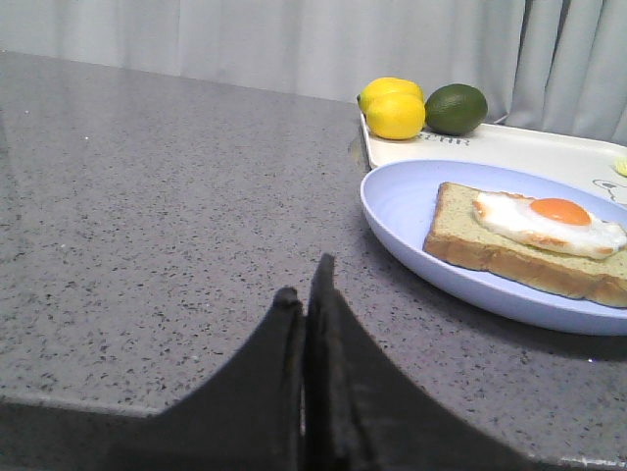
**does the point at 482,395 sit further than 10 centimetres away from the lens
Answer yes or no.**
Yes.

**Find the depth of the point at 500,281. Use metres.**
Approx. 0.304 metres.

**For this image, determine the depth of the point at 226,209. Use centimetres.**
Approx. 35.5 centimetres.

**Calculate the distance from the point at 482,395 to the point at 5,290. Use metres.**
Approx. 0.233 metres.

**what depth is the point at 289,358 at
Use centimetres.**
Approx. 8.8 centimetres.

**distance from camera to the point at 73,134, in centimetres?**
Approx. 45.6 centimetres.

